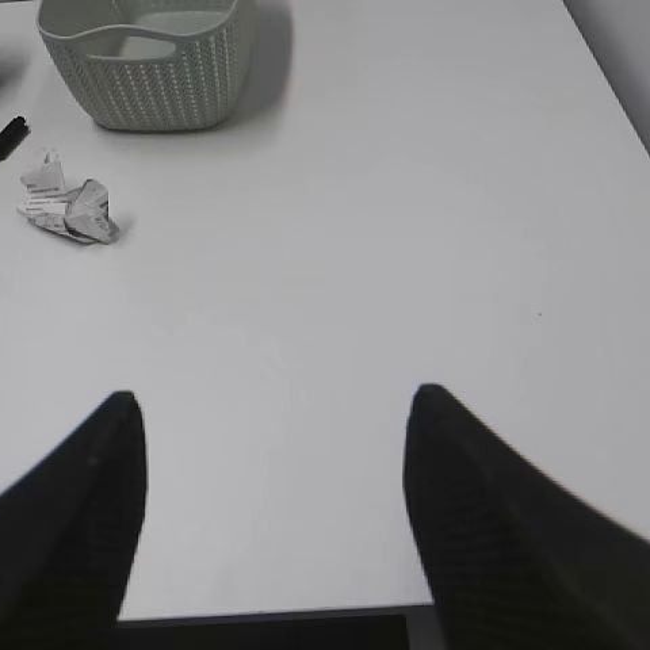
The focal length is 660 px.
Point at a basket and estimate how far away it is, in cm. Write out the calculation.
Pixel: (144, 64)
Endpoints: (56, 65), (248, 65)
Apparent span = 248 − 56 = 192 px
Actual span ≈ 14.2 cm
Depth = focal length × actual span / apparent span = 660 × 14.2 / 192 = 48.8 cm
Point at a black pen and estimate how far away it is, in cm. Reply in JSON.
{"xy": [15, 132], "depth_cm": 54.1}
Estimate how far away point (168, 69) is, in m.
0.474
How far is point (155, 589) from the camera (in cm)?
32.5
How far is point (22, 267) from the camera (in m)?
0.458
